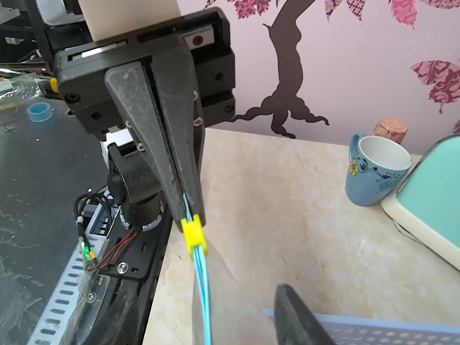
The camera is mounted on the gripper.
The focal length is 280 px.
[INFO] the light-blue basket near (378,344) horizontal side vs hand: Right.
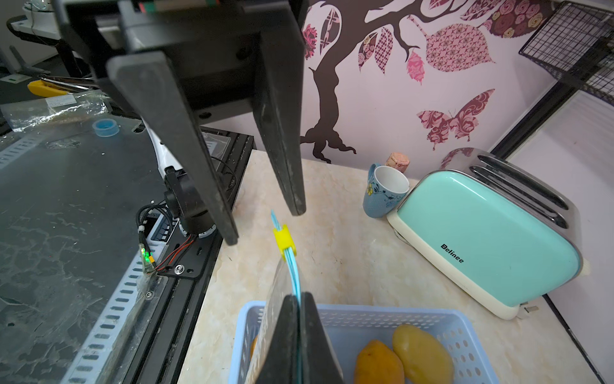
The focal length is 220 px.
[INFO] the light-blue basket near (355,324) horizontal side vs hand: Right.
